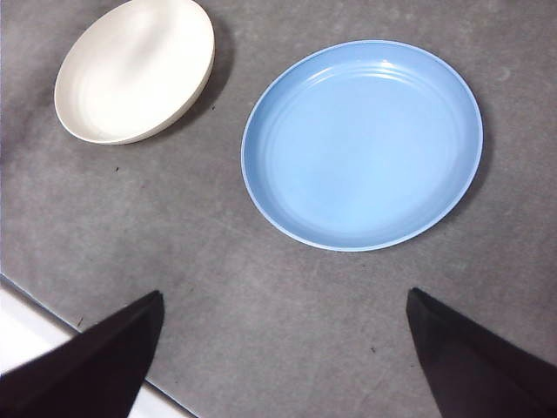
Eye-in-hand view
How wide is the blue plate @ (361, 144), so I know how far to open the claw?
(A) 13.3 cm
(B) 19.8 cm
B
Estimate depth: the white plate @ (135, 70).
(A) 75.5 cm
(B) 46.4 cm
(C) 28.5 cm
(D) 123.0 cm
B
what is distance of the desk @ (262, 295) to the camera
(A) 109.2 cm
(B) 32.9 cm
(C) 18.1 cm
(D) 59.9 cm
B
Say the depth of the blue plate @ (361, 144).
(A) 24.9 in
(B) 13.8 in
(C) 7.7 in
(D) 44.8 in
B
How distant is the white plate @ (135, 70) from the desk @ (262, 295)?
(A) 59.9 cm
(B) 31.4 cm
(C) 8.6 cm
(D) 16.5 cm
B
